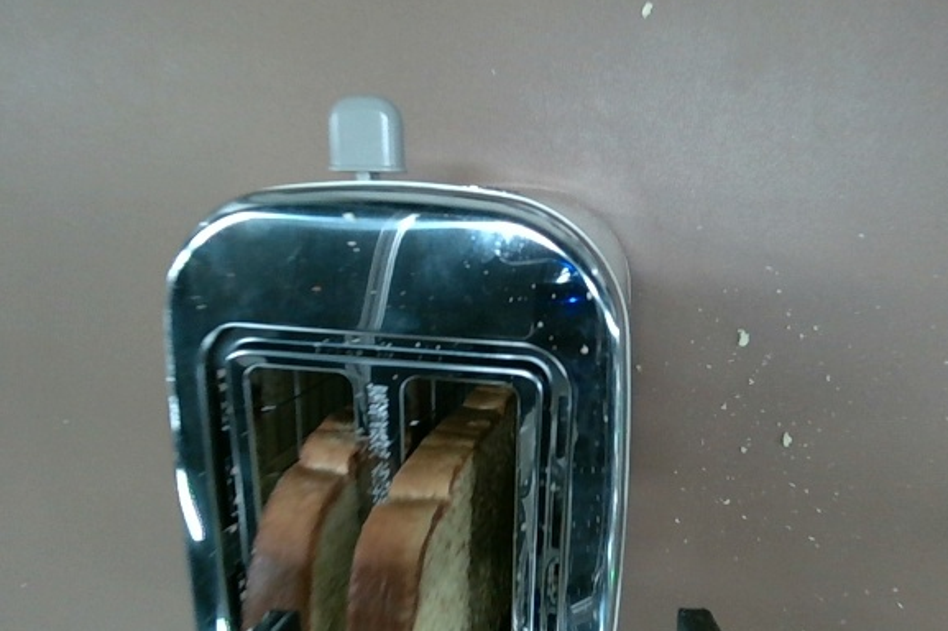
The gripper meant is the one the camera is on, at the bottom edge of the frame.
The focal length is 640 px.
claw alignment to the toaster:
left 1.4 inches / up 3.3 inches
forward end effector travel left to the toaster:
1.1 inches
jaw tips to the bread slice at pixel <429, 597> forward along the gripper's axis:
0.7 inches
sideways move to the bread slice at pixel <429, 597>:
left 0.7 inches
